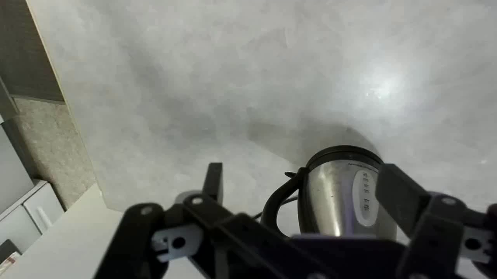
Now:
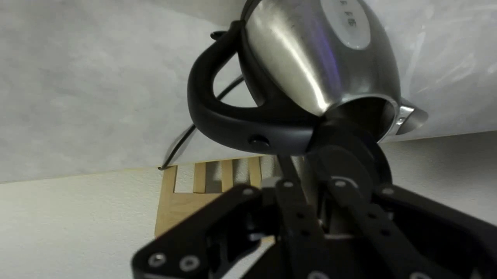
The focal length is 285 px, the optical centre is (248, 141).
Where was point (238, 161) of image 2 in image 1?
hidden
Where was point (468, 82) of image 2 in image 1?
hidden
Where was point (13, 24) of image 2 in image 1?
[175, 133]
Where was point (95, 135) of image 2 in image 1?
hidden
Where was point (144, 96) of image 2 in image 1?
[230, 188]
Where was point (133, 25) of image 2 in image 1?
[240, 150]
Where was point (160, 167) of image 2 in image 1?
hidden
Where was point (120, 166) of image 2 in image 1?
hidden
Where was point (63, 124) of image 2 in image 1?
[173, 188]
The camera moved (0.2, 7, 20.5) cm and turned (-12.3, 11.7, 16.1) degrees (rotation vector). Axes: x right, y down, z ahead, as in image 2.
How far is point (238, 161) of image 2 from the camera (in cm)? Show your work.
In image 1: hidden, so can't triangulate
Estimated depth ≈ 62.0 cm
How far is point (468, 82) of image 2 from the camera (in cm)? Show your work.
In image 1: hidden, so can't triangulate
Estimated depth ≈ 51.3 cm
